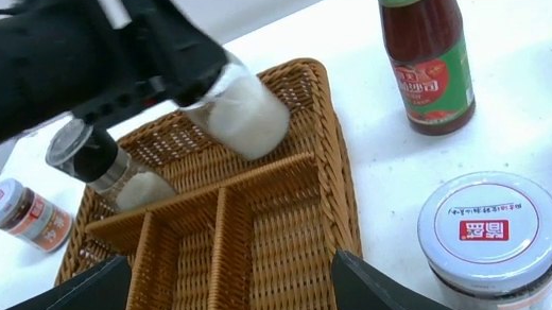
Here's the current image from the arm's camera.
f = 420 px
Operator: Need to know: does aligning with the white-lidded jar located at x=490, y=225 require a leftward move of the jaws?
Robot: no
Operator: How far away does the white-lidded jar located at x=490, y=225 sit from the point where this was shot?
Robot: About 19.6 centimetres from the camera.
